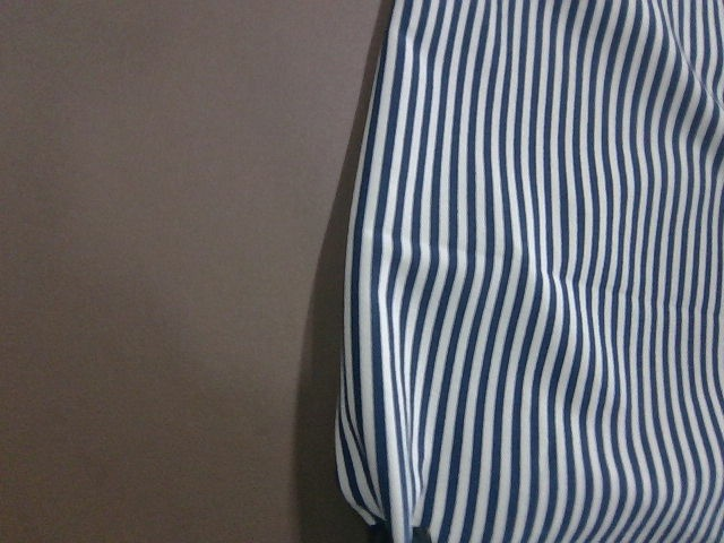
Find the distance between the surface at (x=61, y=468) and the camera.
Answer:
About 0.143 m.
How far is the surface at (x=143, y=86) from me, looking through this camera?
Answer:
About 0.160 m.
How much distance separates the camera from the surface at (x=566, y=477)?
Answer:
About 0.179 m.
